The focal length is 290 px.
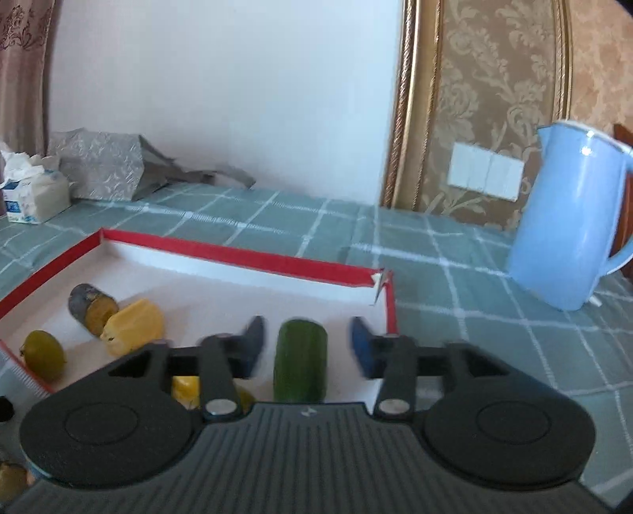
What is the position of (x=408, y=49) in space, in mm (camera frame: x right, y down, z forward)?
(190, -377, 435)

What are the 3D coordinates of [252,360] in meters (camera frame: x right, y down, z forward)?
(-0.018, 0.035, 0.090)

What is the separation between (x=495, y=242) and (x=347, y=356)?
0.382 m

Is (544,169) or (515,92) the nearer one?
(544,169)

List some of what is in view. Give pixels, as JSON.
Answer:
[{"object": "blue kettle", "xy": [570, 222]}]

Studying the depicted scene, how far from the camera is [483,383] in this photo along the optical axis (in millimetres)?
58

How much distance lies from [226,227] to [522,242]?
409 mm

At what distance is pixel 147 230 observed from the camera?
0.365 m

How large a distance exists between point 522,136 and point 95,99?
1.199 m

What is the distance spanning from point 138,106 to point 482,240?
3.004ft

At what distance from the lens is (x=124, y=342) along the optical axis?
16.5cm

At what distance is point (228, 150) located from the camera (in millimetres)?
699

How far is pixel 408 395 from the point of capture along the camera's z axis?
0.199 feet

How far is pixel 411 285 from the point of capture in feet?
1.006

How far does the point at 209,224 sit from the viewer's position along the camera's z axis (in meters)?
0.397

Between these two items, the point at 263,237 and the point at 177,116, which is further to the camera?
the point at 177,116

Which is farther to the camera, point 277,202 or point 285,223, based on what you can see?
point 277,202

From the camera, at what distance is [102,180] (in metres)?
0.433
